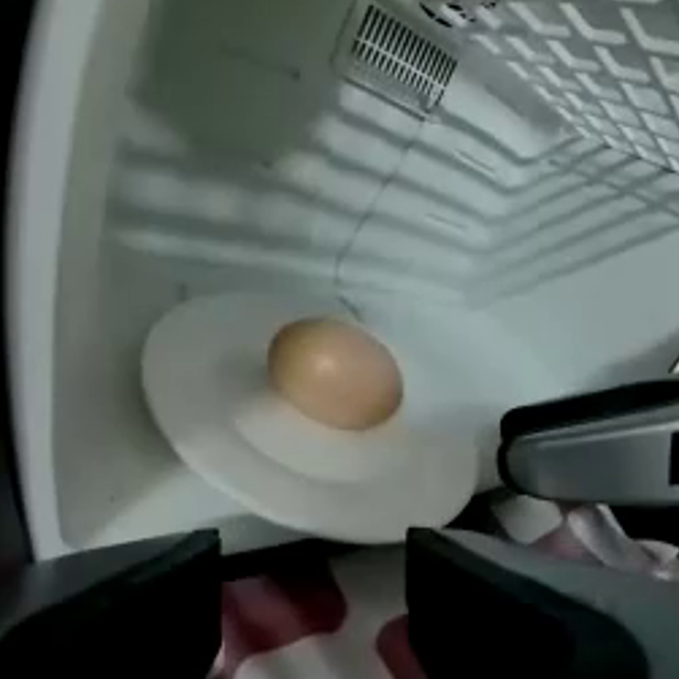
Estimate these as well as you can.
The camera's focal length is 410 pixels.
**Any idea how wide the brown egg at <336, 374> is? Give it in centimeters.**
5.6

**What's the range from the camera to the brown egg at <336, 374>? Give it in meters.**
0.150

